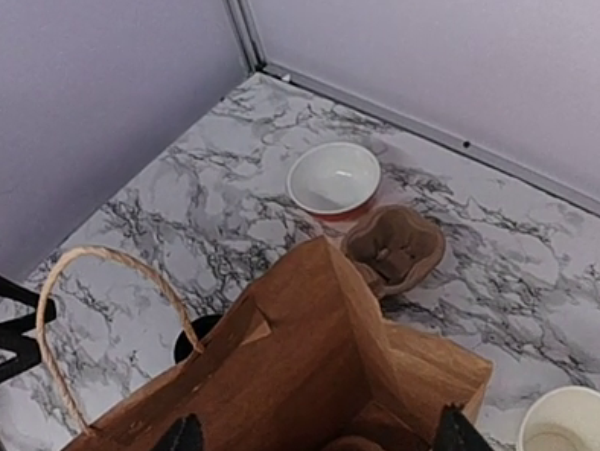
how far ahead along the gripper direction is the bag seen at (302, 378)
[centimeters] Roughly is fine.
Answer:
20 cm
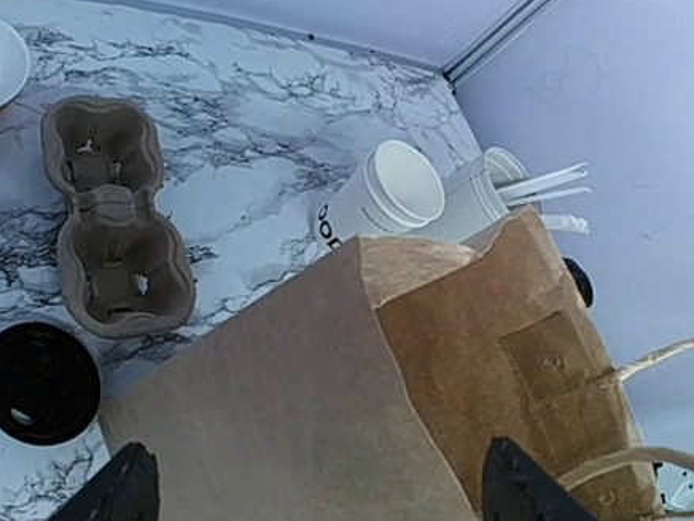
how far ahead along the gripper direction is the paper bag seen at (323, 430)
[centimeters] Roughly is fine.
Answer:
5 cm
